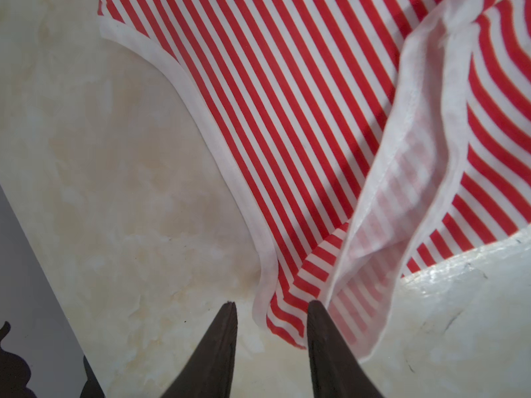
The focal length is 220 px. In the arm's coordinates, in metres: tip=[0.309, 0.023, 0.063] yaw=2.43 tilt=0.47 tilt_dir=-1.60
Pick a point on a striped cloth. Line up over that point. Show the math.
Striped cloth: pixel (359, 209)
Going straight down, the gripper lands at: (291, 265)
Error right in the image ≈ 0.040 m
Error up in the image ≈ 0.038 m
Image right, in the arm's axes = (cos(yaw), sin(yaw)) = (cos(2.43), sin(2.43)) = (-0.757, 0.653)
Image up, in the arm's axes = (-sin(yaw), cos(yaw)) = (-0.653, -0.757)
Move = error right × image right + error up × image up = 0.040 × (-0.757, 0.653) + 0.038 × (-0.653, -0.757) = (-0.055, -0.003) m
Goal = tip + move = (0.309, 0.023) + (-0.055, -0.003) = (0.254, 0.020) m
Length of the move = √((-0.055)² + (-0.003)²) = 0.055 m
Lined up before moving (within 0.02 m)? 0.055 ≥ 0.02, so no
